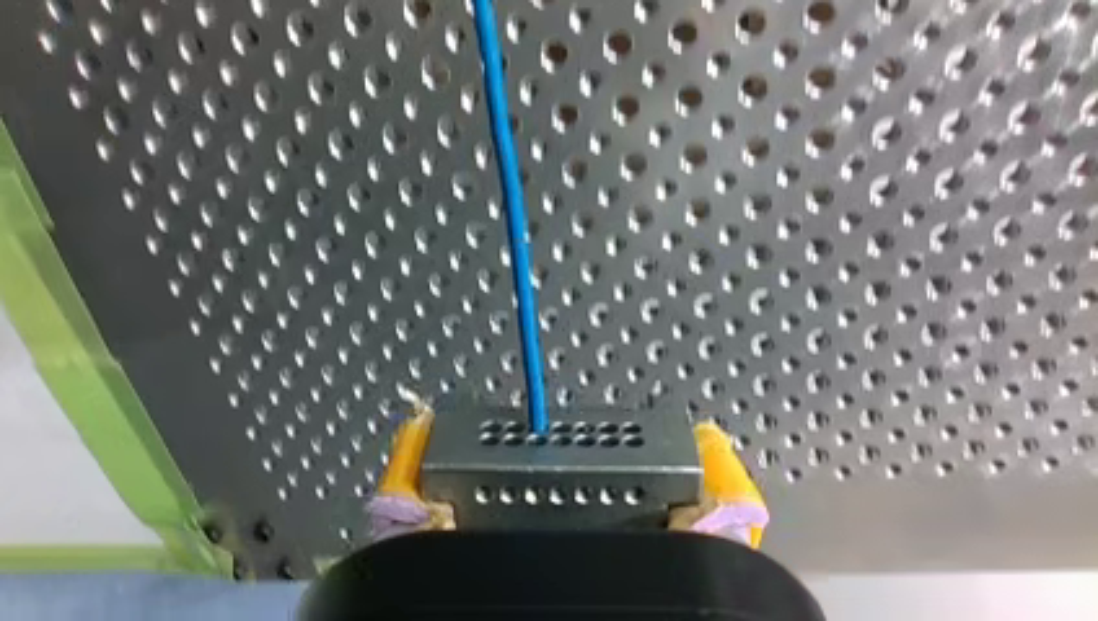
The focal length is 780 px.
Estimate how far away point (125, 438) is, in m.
0.38
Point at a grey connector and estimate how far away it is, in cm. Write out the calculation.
Location: (558, 448)
Endpoints: (425, 460), (697, 460)
Size in pixels = 697 - 425 = 272 px
Actual size: about 4.1 cm
Distance from the camera = focal length * actual size / size in pixels = 780 * 4.1 / 272 = 11.8 cm
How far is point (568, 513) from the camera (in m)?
0.12
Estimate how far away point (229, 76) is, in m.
0.27
